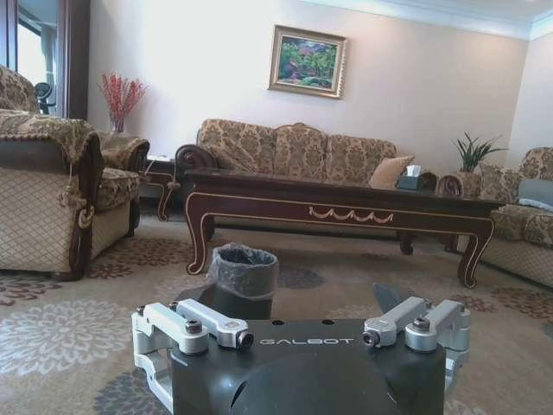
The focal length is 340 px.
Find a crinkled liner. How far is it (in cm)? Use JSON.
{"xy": [243, 270], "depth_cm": 108.1}
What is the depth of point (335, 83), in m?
3.75
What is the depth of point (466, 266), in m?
1.92
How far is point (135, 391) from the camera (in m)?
0.83
